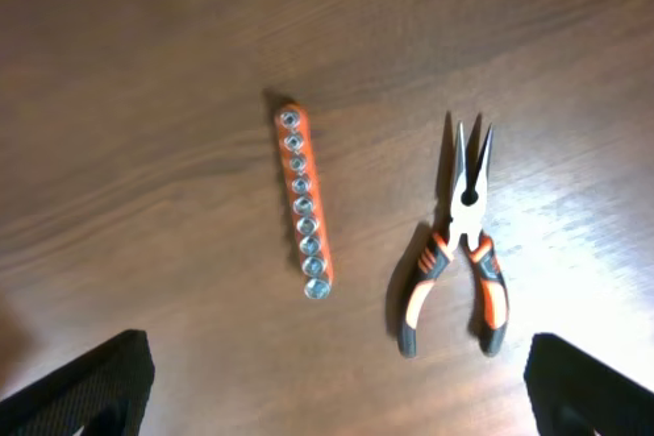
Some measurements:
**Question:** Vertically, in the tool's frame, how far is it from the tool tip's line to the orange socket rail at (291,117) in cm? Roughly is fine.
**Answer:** 1 up

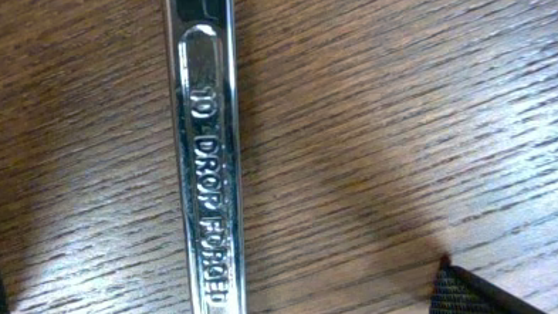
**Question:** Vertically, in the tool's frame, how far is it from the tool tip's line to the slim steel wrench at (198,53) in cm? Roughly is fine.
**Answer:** 5 up

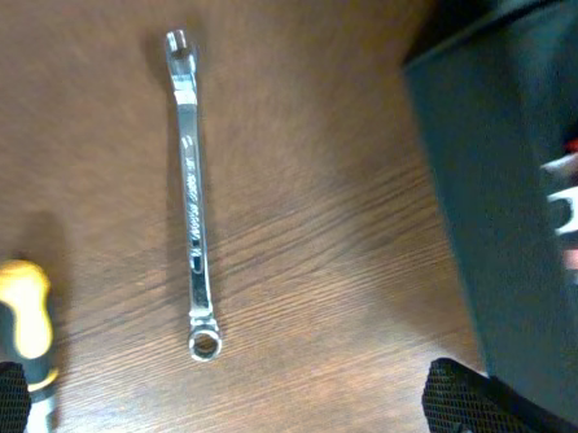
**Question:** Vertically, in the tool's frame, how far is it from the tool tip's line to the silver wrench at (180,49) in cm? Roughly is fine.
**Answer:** 6 up

